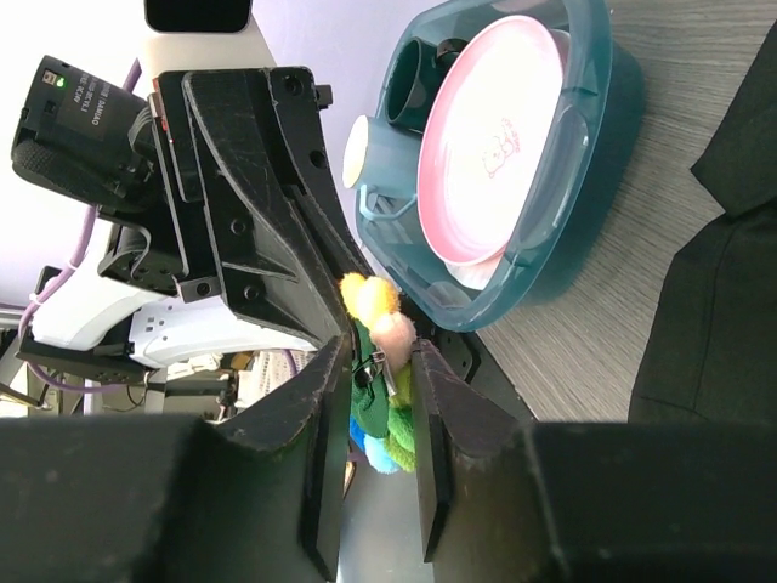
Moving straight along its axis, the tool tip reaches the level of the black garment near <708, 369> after 4.5 centimetres.
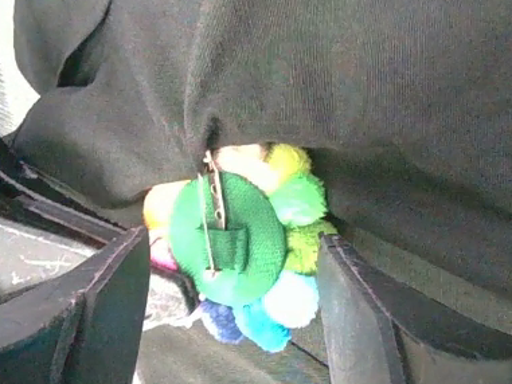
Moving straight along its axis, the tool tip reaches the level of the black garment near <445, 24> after 2.3 centimetres.
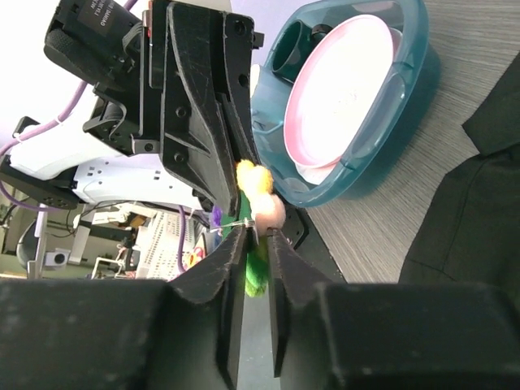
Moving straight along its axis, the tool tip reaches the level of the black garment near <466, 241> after 5.6 centimetres.
